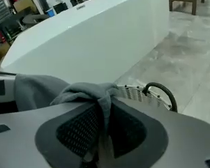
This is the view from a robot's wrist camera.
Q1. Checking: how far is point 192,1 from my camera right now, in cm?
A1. 91.4

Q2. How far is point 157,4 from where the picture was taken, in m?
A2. 0.674

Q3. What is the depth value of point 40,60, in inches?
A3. 18.7

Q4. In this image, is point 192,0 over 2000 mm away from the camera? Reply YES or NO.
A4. NO.

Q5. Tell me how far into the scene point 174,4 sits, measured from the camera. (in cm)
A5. 141.6

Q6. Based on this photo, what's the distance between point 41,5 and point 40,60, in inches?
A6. 142.4

